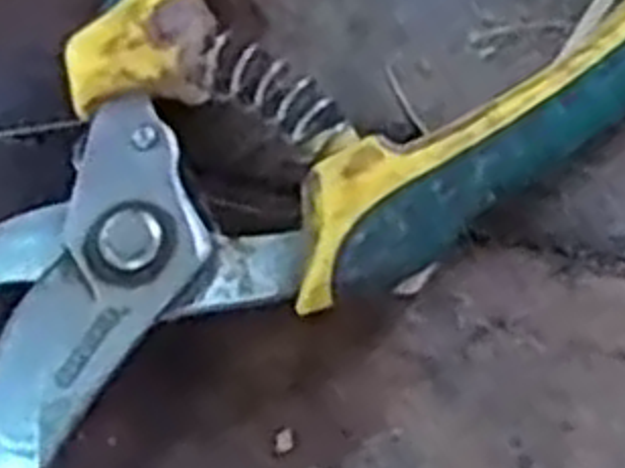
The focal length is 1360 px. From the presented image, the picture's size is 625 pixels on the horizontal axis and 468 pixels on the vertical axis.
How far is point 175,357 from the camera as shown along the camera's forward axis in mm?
259

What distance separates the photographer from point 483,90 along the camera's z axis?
27.5 centimetres

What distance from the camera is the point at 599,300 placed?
0.257 metres

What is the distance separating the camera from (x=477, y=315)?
25.9 cm

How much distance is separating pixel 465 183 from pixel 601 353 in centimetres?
4.1

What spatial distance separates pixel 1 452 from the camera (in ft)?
0.801

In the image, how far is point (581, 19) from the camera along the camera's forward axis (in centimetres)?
27.6

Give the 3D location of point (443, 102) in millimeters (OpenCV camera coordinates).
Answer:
(27, -27, 274)

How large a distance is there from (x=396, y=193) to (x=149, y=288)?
0.049 m

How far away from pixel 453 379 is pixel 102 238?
0.232ft

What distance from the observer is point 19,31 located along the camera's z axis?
288mm

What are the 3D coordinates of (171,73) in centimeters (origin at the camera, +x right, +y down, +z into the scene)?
(-2.7, -3.1, 26.4)

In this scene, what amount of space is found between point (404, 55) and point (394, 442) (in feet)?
0.260

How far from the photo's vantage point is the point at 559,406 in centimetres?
25.2

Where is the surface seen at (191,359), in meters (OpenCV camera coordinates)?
(-0.023, 0.024, 0.259)

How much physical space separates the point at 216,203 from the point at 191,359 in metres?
0.032

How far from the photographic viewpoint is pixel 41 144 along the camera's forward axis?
27.8cm
